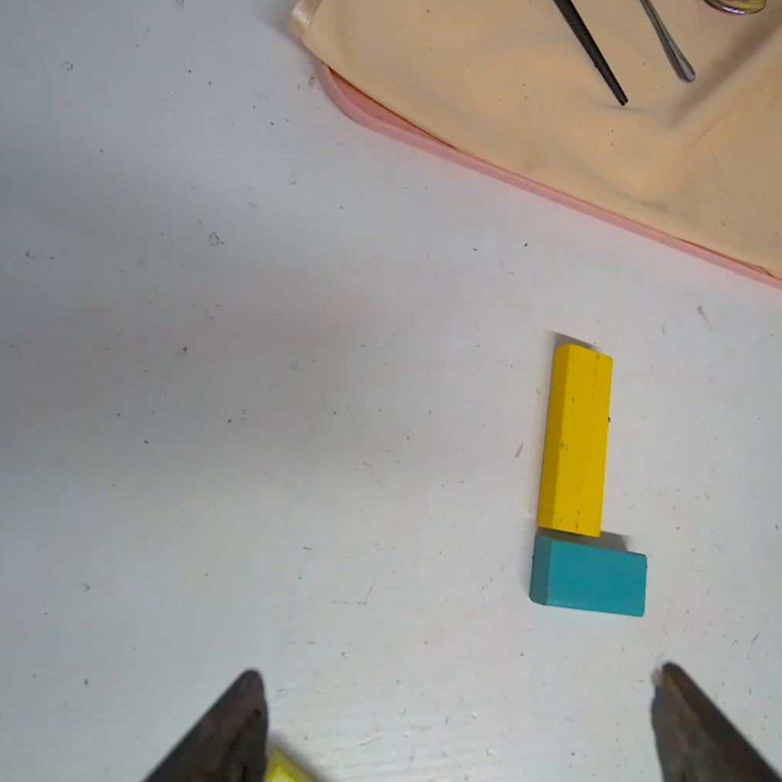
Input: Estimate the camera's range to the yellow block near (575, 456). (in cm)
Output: 26.4 centimeters
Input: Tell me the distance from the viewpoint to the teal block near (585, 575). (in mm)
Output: 253 millimeters
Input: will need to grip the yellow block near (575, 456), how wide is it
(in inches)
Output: 1.3 inches
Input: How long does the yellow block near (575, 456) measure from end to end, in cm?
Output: 9.0 centimeters
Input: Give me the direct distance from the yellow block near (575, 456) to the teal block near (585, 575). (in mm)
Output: 54 millimeters
